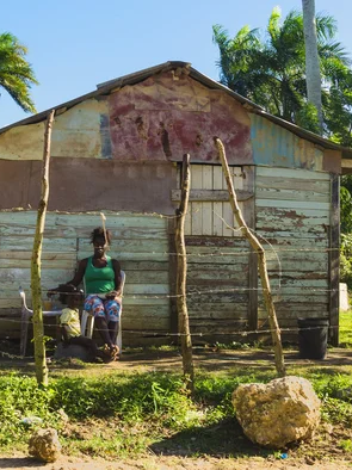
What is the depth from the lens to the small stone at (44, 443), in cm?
415.2
